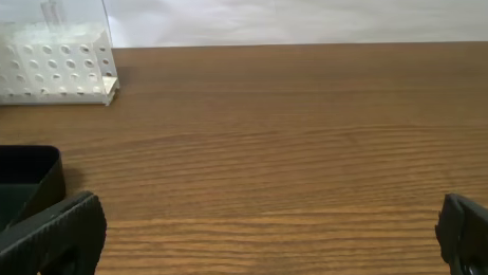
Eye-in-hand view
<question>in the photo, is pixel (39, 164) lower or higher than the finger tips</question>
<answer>higher</answer>
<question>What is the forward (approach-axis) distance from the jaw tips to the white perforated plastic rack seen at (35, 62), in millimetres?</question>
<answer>approximately 322mm</answer>
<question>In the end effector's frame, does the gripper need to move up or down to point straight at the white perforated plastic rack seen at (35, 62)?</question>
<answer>down</answer>
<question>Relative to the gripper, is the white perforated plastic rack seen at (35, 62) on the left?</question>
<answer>yes</answer>
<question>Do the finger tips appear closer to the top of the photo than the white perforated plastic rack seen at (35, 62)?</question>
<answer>no</answer>
